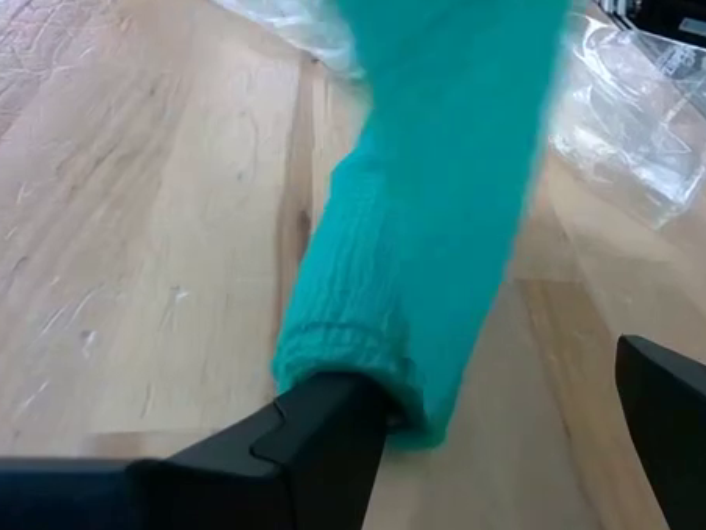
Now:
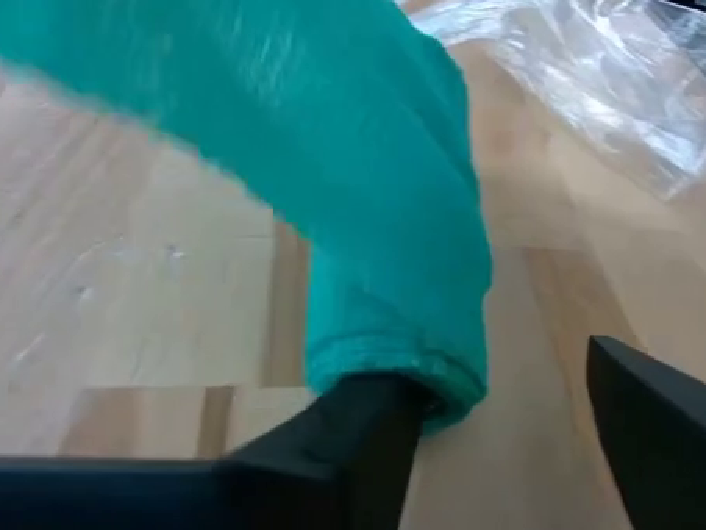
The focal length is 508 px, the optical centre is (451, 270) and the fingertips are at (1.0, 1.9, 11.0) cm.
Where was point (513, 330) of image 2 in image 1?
[507, 362]
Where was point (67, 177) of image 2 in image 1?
[71, 218]
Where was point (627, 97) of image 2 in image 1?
[616, 130]
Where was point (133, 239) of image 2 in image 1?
[136, 281]
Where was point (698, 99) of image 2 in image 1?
[685, 127]
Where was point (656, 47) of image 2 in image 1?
[644, 78]
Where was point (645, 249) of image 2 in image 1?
[637, 279]
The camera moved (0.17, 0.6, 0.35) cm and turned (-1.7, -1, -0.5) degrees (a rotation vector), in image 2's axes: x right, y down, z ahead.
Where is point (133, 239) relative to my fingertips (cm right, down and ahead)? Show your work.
Match in image 1: (136, 281)
Lens distortion: small
Corrected for the turn = (136, 281) rotated by (1.7, 1, 0.5) degrees = (148, 263)
Shift in y = 263 - 239 = 24 px
Pixels from centre = 263 - 270 = -7 px
Depth = (focal length * move down - pixels from centre * move ahead) / shift = (508 * 0.6 - (-7) * 0.35) / 24 = (304.8 - (-2.45)) / 24 = 307.25 / 24 = 12.8 cm
Right of the camera = (x - centre x) * depth / focal length = (133 - 451) * 12.8 / 508 = -8.0 cm
Down from the camera = (y - centre y) * depth / focal length = (239 - 270) * 12.8 / 508 = -0.8 cm
From the fingertips = (right, down, depth) - fingertips = (-8.0, -0.8, 12.8) - (1.0, 1.9, 11.0) = (-9.0, -2.7, 1.8) cm
Between the fingers? no
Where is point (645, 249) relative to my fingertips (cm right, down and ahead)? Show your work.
Match in image 1: (637, 279)
Lens distortion: small
Corrected for the turn = (637, 279) rotated by (1.7, 1, 0.5) degrees = (647, 266)
Shift in y = 266 - 249 = 17 px
Pixels from centre = 266 - 270 = -4 px
Depth = (focal length * move down - pixels from centre * move ahead) / shift = (508 * 0.6 - (-4) * 0.35) / 17 = (304.8 - (-1.4)) / 17 = 306.2 / 17 = 18.0 cm
Right of the camera = (x - centre x) * depth / focal length = (645 - 451) * 18.0 / 508 = 6.9 cm
Down from the camera = (y - centre y) * depth / focal length = (249 - 270) * 18.0 / 508 = -0.7 cm
From the fingertips = (right, down, depth) - fingertips = (6.9, -0.7, 18.0) - (1.0, 1.9, 11.0) = (5.9, -2.6, 7.0) cm
Between the fingers? no
